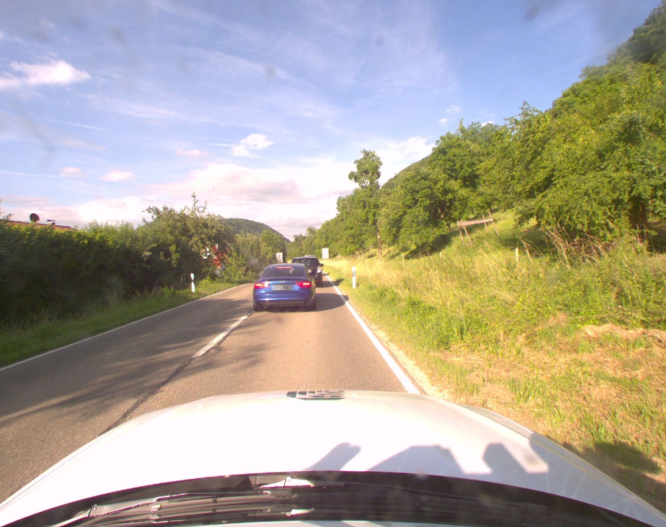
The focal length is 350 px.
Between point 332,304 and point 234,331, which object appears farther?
point 332,304

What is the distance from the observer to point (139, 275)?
58.8 ft

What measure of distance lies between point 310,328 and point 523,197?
947 cm

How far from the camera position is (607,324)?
5597 mm

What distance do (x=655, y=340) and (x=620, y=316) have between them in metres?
0.70

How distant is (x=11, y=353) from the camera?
19.0 feet

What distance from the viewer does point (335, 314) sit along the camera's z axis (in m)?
9.49

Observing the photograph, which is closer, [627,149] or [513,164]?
[627,149]

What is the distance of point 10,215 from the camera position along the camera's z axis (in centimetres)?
979

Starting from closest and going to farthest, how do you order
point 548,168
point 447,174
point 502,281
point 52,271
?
point 502,281
point 548,168
point 52,271
point 447,174

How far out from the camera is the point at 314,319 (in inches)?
344

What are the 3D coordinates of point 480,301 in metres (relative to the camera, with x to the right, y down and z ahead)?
(3.06, 0.77, 7.68)

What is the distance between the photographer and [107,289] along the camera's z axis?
15025 mm

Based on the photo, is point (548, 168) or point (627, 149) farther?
point (548, 168)

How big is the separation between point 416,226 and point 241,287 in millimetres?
13122

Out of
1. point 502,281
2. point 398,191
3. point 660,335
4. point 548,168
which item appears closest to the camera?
point 660,335

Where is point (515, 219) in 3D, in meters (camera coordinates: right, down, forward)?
(6.84, -1.65, 13.91)

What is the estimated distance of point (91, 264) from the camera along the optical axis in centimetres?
1437

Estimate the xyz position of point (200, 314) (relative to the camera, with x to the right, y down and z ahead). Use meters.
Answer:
(-3.82, 1.45, 9.92)

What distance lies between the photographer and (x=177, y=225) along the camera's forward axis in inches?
990

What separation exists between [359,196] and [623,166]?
68.6 ft

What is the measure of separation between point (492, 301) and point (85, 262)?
15.1m

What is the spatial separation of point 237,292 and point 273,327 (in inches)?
390
